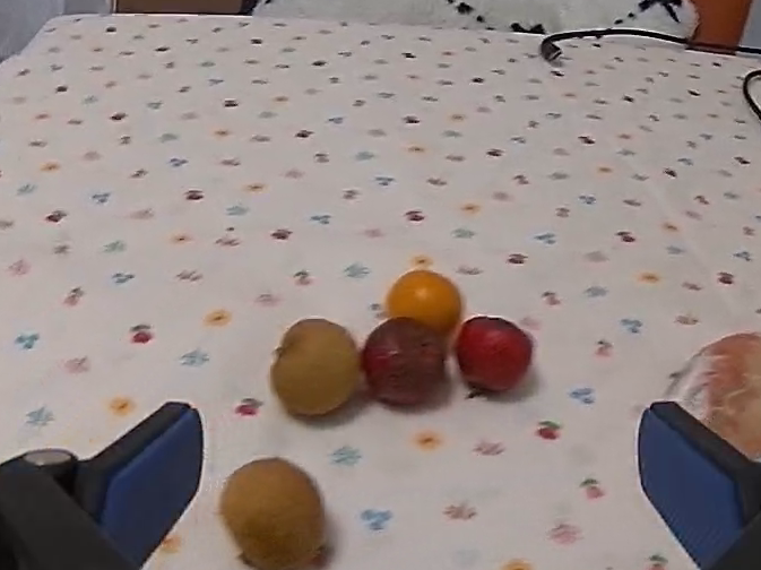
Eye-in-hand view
| camera-to-orange @ (423, 295) distance (cm) | 26 |
| grip width for the red fruit @ (492, 351) (cm) | 2 |
